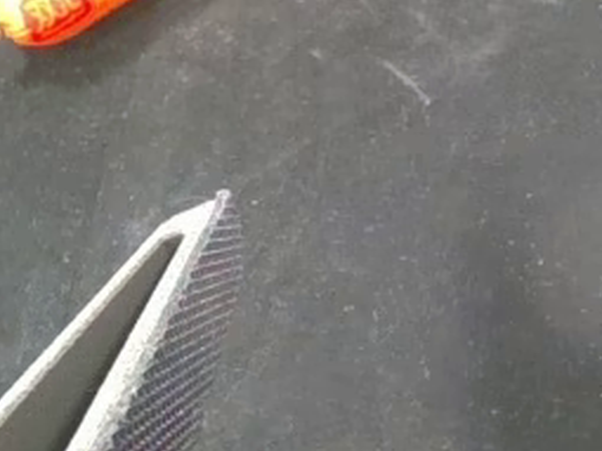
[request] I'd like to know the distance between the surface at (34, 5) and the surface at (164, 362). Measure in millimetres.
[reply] 174 millimeters or so.
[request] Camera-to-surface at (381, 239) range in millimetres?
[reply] Maybe 219 millimeters.
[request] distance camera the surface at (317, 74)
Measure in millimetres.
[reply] Approximately 245 millimeters.
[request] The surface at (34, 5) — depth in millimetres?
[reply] 248 millimeters from the camera.
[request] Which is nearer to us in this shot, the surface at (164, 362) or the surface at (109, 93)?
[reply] That's the surface at (164, 362).
